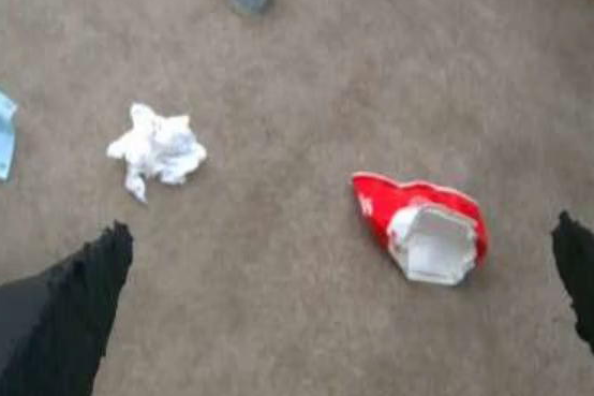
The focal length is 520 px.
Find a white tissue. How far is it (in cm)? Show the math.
Position in the image: (161, 149)
Edges: (126, 161), (189, 125)
Size in pixels = sqrt((189 - 126)**2 + (161 - 125)**2) = 73 px
Actual size ~ 7.5 cm
Distance = focal length * actual size / size in pixels = 520 * 7.5 / 73 = 53.4 cm
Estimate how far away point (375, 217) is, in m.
0.59
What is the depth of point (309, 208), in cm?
61.2
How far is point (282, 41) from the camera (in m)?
0.75
